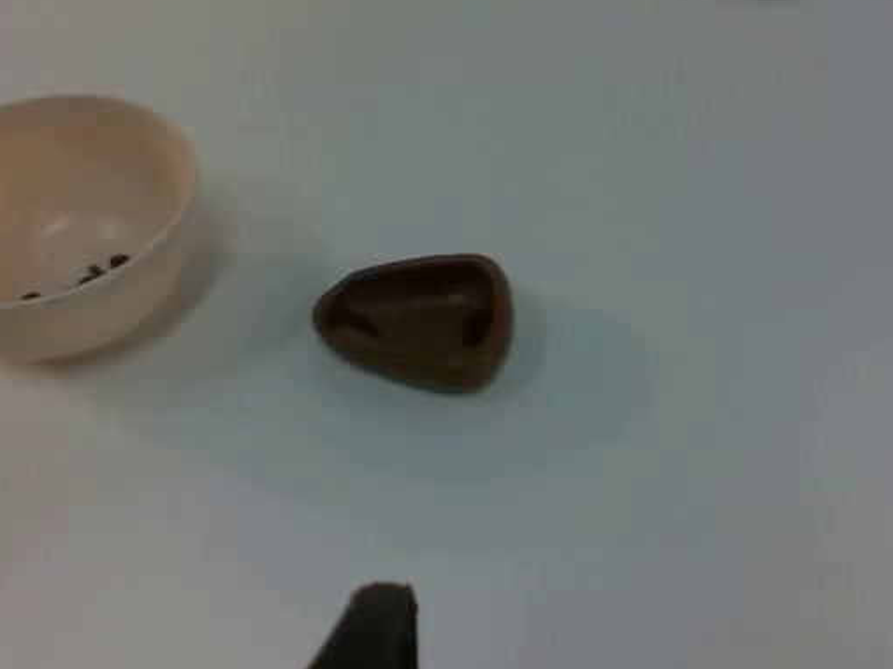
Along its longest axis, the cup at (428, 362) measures 94 millimeters.
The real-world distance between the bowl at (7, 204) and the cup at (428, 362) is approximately 237 millimeters.
